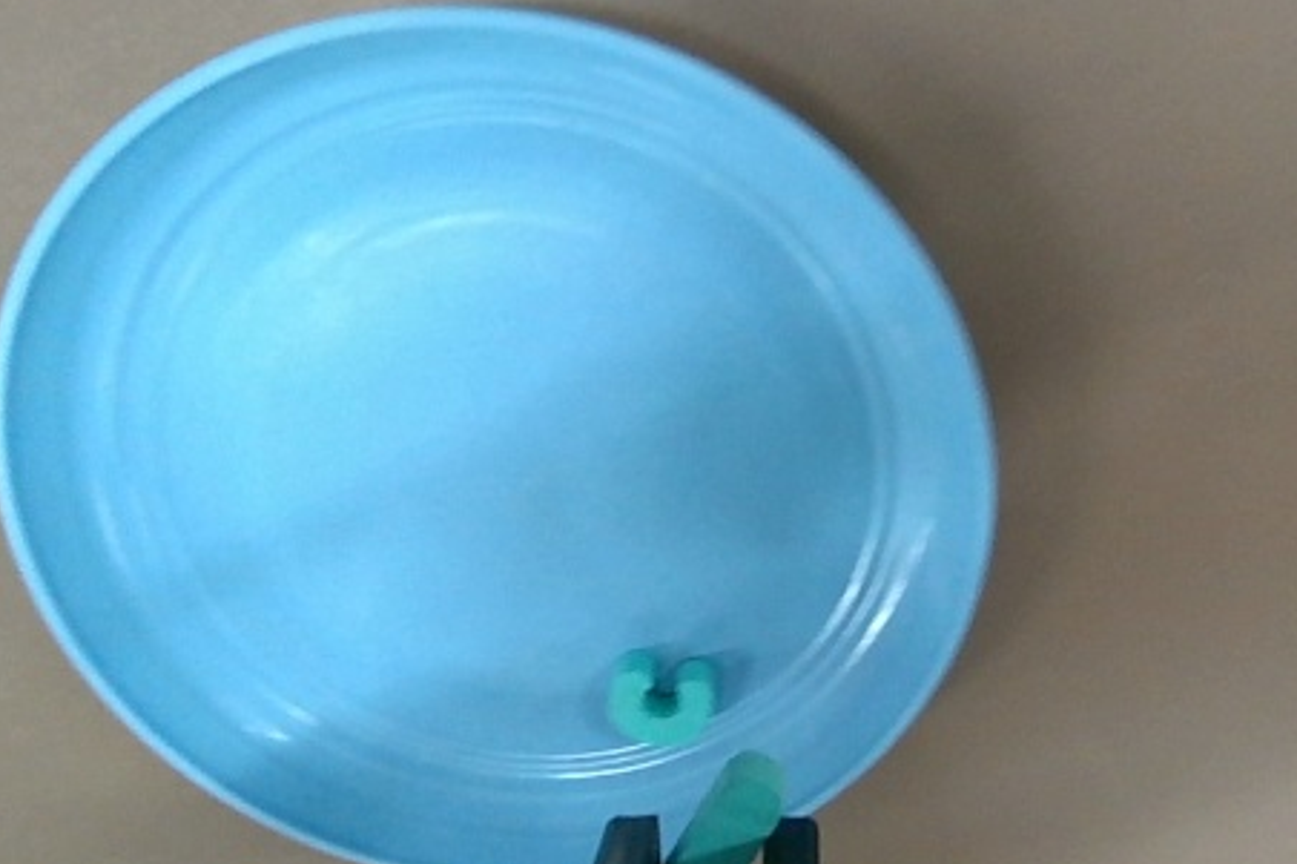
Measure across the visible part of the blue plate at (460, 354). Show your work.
Actual span ≈ 19.2 cm
Edge pixels: (30, 584), (946, 293)
Span in the image = √((946 - 30)² + (584 - 293)²) = 961 px
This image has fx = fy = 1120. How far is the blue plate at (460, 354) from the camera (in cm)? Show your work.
Depth = focal length × actual span / span in the image = 1120 × 19.2 / 961 = 22.4 cm
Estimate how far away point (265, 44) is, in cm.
18.6
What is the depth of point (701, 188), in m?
0.215
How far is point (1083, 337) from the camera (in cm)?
24.2
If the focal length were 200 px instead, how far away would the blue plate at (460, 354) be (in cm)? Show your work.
Depth = focal length × actual span / span in the image = 200 × 19.2 / 961 = 4.0 cm
